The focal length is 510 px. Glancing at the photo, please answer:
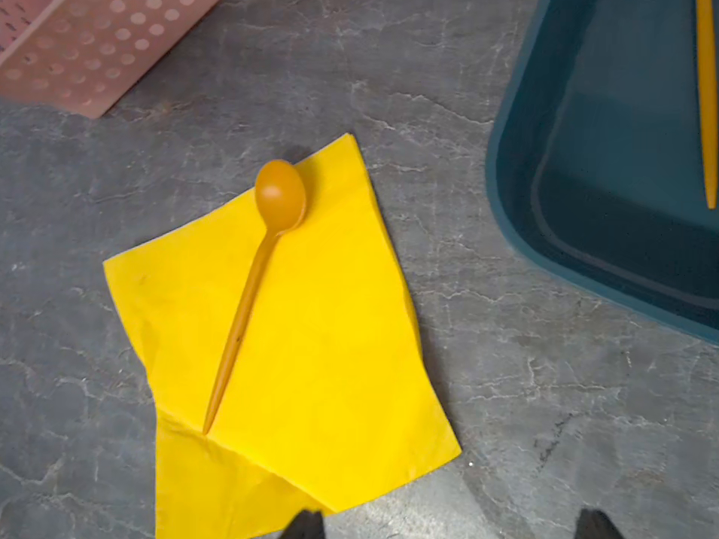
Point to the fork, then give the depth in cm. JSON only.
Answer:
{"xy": [704, 35], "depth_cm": 23.5}

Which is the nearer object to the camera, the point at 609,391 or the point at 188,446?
the point at 609,391

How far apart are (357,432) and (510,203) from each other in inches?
6.22

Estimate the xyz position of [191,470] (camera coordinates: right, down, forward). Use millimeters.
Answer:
(-103, 120, 354)

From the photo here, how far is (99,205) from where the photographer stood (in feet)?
1.388

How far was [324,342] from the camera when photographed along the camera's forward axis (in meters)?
0.328

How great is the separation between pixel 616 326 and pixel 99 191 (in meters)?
0.382

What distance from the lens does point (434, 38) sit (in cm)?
31.2

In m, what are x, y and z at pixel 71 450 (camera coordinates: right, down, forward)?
(-0.204, 0.122, 0.418)

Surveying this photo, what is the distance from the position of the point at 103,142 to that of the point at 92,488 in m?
0.239

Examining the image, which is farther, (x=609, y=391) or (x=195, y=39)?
(x=195, y=39)

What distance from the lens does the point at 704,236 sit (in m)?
0.236

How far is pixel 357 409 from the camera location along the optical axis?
31.2cm

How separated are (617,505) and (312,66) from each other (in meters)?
0.313

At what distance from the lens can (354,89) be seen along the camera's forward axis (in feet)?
1.098

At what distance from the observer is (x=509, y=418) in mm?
279

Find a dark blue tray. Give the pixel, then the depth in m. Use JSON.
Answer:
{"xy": [516, 160], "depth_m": 0.247}

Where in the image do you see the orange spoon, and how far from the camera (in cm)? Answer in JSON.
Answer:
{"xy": [248, 299], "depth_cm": 35.1}

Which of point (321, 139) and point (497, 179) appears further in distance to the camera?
point (321, 139)

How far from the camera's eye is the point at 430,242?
1.003 feet
